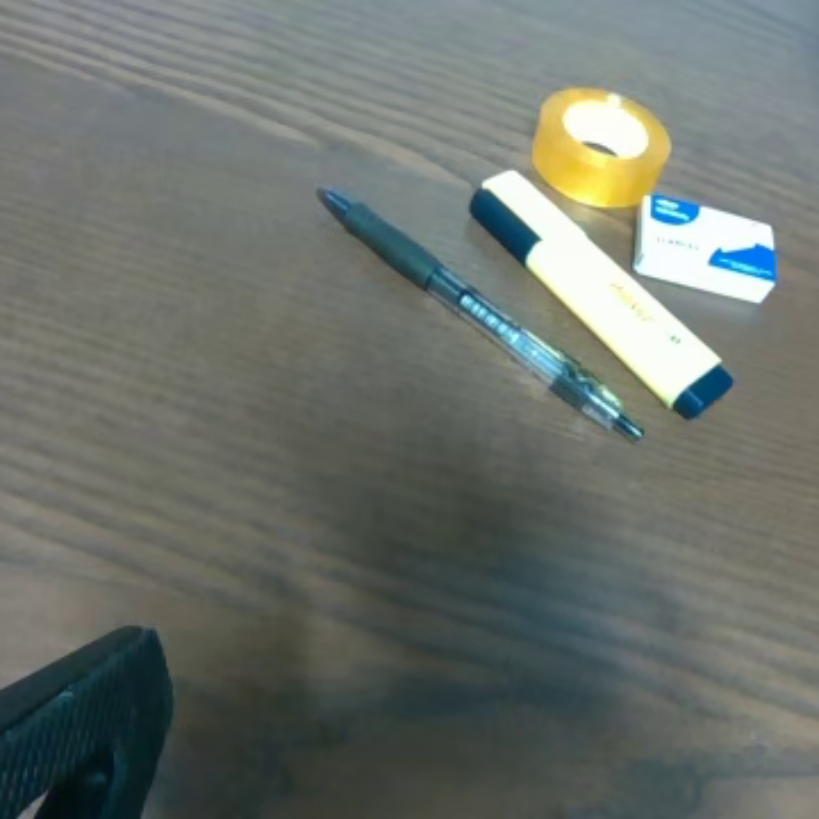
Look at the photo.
**How far is the yellow highlighter near (619, 310) from where the picture was taken in inches? A rough figure will do. Answer in a sentence.**
The yellow highlighter near (619, 310) is at a depth of 10 in.

**How far forward must the end effector still travel before its fingertips draw even with the black pen near (408, 258) in inches? A rough figure will do. Answer in a sentence.**
Moving straight along its axis, the tool tip reaches the level of the black pen near (408, 258) after 7 in.

**Which way should I jog the tool to line it up with the black pen near (408, 258), left or right? Answer in a sentence.**
To center on the black pen near (408, 258), the arm must translate left.

**Left or right of the gripper: the yellow highlighter near (619, 310)? Answer in a sentence.**
To reach the yellow highlighter near (619, 310), the hand has to go right.

